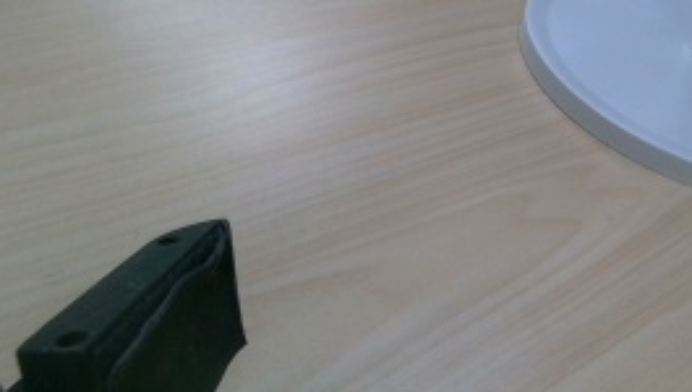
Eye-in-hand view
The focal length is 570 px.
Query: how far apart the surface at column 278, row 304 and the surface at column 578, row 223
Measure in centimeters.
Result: 12.2 cm.
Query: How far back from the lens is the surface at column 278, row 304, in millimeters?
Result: 193 mm.
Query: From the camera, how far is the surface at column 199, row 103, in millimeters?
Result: 261 mm.
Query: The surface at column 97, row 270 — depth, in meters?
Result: 0.201 m.
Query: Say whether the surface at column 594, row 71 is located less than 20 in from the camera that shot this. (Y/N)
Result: Y.
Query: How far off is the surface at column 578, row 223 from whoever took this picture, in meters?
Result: 0.219 m.
